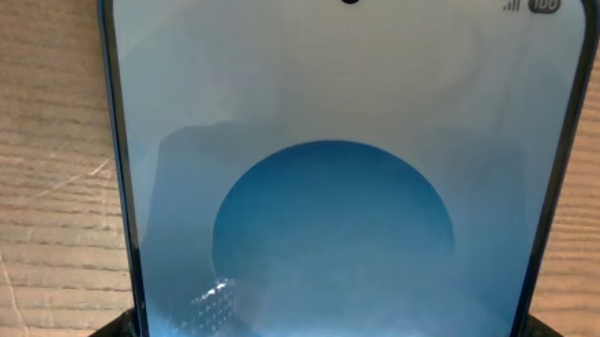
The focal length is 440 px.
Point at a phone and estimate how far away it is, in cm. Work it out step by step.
Location: (348, 85)
Edge pixels: (120, 187), (558, 187)
Apparent size = 558 − 120 = 438 px
Real size ≈ 7.6 cm
Depth = focal length × real size ÷ apparent size = 440 × 7.6 ÷ 438 = 7.6 cm
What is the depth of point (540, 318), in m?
0.181
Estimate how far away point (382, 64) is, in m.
0.070
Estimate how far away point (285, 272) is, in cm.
8.2
